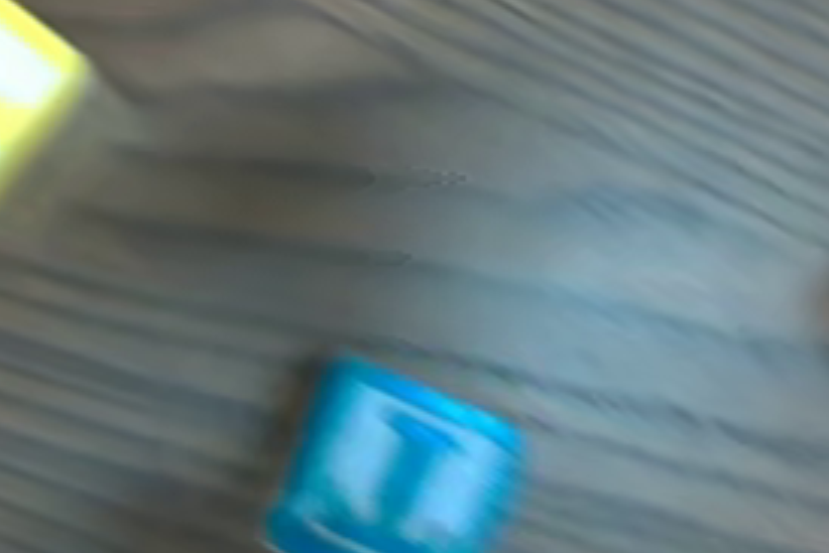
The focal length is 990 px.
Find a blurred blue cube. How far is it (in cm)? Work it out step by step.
Location: (397, 485)
Edge pixels: (293, 447), (495, 530)
Size in pixels = sqrt((495 - 293)^2 + (530 - 447)^2) = 218 px
Physical size: about 3.2 cm
Depth = focal length * physical size / size in pixels = 990 * 3.2 / 218 = 14.5 cm
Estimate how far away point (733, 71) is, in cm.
17.3
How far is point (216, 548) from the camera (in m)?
0.170
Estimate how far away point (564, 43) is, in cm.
17.3
